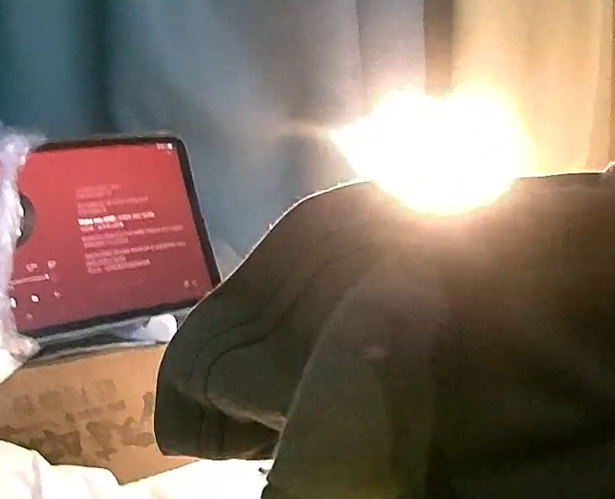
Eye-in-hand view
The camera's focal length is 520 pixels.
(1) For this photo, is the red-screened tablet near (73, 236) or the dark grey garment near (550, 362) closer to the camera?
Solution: dark grey garment
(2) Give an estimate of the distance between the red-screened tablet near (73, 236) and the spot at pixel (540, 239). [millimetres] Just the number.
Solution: 334
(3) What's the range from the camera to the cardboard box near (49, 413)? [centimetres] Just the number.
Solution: 31.4
